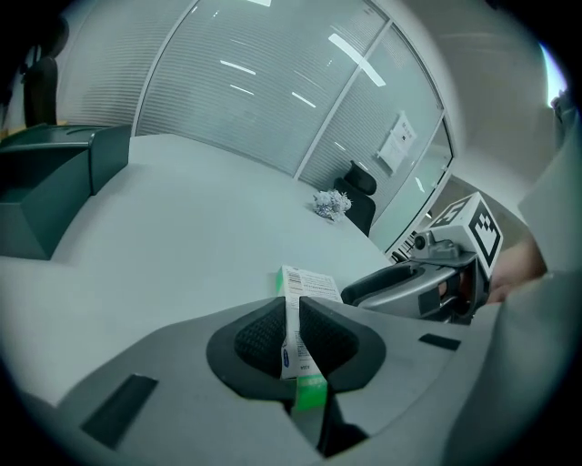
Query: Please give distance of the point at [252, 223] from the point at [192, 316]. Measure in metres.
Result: I get 0.178 metres.
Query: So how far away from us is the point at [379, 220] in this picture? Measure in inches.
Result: 61.0 inches or so.
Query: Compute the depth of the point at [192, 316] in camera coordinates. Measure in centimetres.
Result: The depth is 9.1 centimetres.
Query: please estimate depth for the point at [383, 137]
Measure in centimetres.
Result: The camera is 91.4 centimetres from the point at [383, 137].
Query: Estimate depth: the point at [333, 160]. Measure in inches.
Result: Close to 37.9 inches.
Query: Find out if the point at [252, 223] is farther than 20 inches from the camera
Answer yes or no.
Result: no
